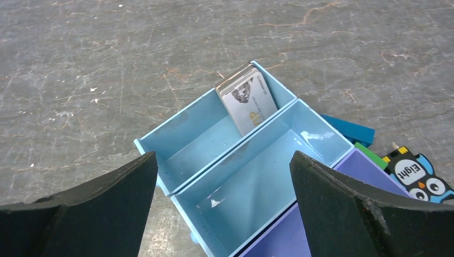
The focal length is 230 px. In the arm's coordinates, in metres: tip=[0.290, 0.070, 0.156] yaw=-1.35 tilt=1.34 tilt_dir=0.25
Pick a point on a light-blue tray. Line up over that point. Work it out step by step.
Light-blue tray: pixel (231, 203)
Where the gripper would land: (238, 195)
Error right in the picture ≈ -0.008 m
Error up in the picture ≈ -0.008 m
Picture right, in the arm's axes = (cos(yaw), sin(yaw)) = (cos(-1.35), sin(-1.35)) = (0.219, -0.976)
Picture up, in the arm's axes = (-sin(yaw), cos(yaw)) = (0.976, 0.219)
Move = error right × picture right + error up × picture up = -0.008 × (0.219, -0.976) + (-0.008) × (0.976, 0.219) = (-0.010, 0.006) m
Target = tip + move = (0.290, 0.070) + (-0.010, 0.006) = (0.280, 0.076) m
Distance to move = √((-0.010)² + 0.006²) = 0.012 m
Already lined up (within 0.02 m)? 0.012 < 0.02, so yes
